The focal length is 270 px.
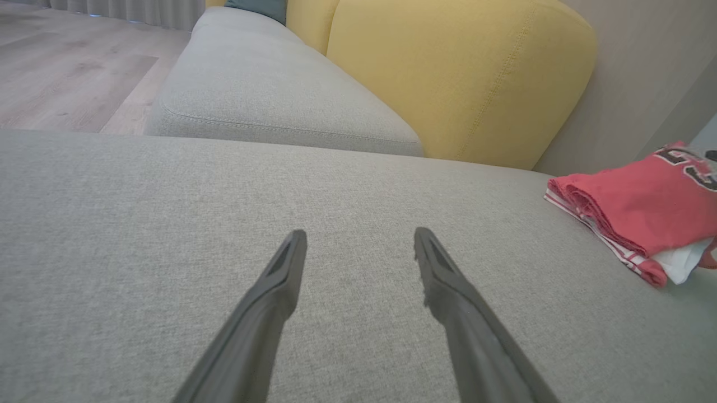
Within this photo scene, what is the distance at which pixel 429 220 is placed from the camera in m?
0.258

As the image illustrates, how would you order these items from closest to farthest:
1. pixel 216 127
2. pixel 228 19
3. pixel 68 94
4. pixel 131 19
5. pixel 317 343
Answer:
pixel 317 343, pixel 216 127, pixel 68 94, pixel 228 19, pixel 131 19

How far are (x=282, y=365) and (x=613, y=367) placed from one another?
0.226 metres

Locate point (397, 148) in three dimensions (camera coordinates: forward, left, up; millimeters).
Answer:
(611, -89, 146)

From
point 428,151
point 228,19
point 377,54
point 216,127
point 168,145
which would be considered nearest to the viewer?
point 168,145

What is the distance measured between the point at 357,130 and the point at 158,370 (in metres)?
0.512

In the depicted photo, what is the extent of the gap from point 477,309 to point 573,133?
813 millimetres

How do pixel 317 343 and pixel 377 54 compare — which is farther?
pixel 377 54

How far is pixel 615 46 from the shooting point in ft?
1.900

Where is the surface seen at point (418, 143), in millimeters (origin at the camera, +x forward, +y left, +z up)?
(654, -144, 168)

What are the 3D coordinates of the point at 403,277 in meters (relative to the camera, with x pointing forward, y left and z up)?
(0.192, -0.032, -0.045)

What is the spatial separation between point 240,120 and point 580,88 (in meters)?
0.745

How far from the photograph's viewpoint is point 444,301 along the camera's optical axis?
0.257 feet

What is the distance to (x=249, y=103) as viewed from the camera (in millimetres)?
489

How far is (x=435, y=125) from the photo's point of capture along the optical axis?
67.9 centimetres

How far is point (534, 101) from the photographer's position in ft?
1.917

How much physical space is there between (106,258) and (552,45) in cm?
73.3

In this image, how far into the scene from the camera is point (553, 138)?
2.280ft

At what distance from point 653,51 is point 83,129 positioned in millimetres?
1608

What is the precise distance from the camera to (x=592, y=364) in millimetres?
179

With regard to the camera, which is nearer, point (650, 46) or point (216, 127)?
point (216, 127)

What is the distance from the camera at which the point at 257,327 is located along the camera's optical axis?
0.066m

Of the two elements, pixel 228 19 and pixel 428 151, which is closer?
pixel 428 151
